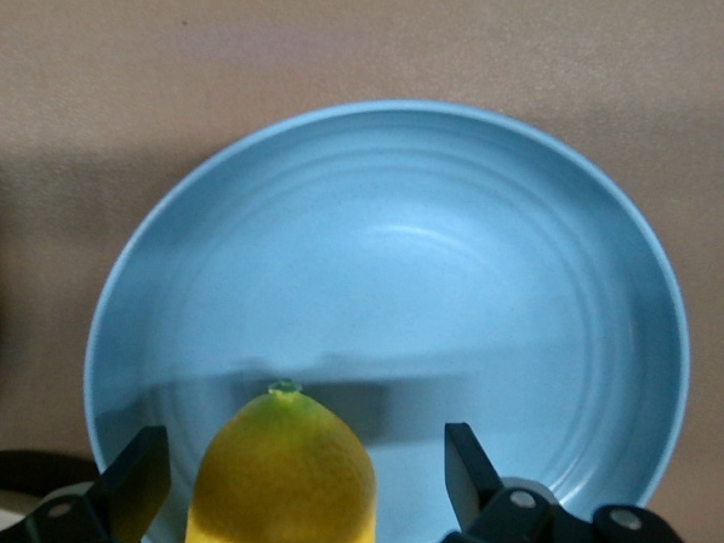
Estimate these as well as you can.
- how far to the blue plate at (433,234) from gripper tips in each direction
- Head 43 mm to the right, 68 mm up and 4 mm forward.
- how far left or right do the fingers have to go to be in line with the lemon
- 4 mm to the left, approximately.
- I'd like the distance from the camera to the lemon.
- That's 127 mm.
